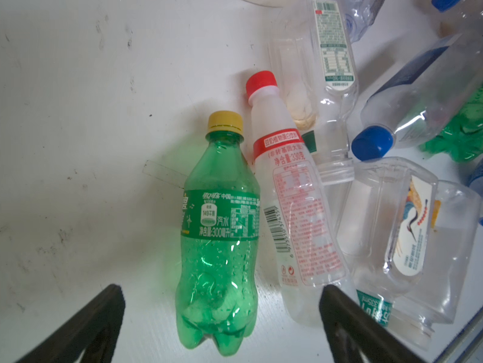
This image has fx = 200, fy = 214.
### What is the up/down distance the TCP must travel in the tool frame to align with the green bottle located at x=216, y=295 (mm)? Tell me briefly.
Offset is 33 millimeters down.

### How far should you strafe to line up with the green bottle located at x=216, y=295 (mm)? Tell me briefly.
Estimate: 4 millimeters to the left.

### find the forward offset of the green bottle located at x=216, y=295 from the fingertips along the tool axis
In mm, please. Tell me briefly.
23 millimeters forward.

